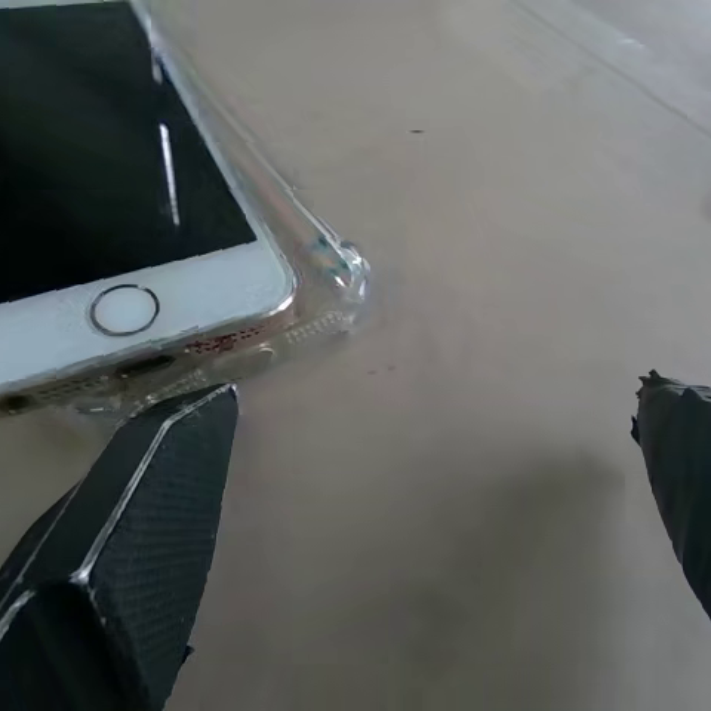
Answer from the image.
grip width for the home button @ (123, 310): 12mm.
